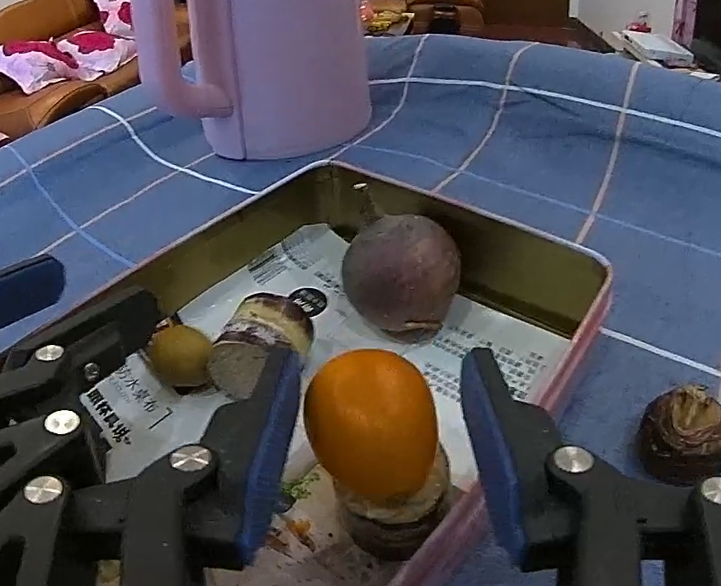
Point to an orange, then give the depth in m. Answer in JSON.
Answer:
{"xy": [371, 422], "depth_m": 0.107}

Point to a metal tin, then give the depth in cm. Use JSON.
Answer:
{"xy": [590, 314], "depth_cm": 14.7}

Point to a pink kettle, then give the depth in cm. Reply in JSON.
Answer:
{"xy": [260, 1], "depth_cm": 28.0}

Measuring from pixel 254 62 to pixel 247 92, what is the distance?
0.022 meters

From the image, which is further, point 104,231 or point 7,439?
point 104,231

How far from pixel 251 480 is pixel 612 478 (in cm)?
5.5

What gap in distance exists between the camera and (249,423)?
0.285ft

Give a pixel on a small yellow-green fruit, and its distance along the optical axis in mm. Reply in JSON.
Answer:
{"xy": [179, 353], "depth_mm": 182}

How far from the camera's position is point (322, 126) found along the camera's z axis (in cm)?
35.0

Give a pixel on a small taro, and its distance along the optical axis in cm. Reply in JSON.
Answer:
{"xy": [689, 434], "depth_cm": 14.0}

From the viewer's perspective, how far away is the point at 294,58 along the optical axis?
0.312m

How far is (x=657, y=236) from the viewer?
0.814ft

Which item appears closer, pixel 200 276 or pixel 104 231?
pixel 200 276

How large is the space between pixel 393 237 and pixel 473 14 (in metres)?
3.156

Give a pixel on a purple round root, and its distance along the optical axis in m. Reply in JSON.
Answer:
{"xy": [402, 276], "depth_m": 0.187}

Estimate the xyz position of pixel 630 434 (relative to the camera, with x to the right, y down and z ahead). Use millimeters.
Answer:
(99, 55, 165)

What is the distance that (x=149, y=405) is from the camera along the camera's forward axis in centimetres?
18.8

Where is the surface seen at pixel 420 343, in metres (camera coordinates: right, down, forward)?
(0.025, 0.021, 0.209)

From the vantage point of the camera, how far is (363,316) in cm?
20.3

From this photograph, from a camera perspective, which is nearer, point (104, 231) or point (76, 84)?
point (104, 231)

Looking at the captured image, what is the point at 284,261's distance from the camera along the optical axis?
9.73 inches

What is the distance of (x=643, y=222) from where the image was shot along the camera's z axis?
25.8 cm

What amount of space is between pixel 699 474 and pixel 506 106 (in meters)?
0.281
